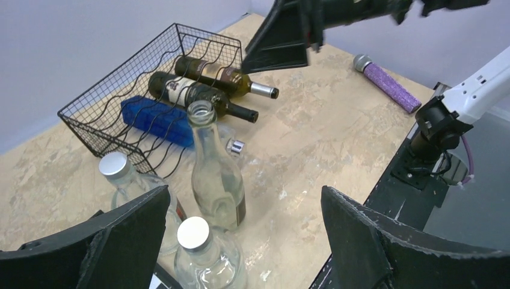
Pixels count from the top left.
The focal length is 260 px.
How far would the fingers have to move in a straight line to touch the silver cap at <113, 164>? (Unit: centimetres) That's about 22.5 centimetres.
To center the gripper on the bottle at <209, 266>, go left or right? Should be left.
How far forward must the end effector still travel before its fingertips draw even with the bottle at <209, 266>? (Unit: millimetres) About 15 millimetres along the axis.
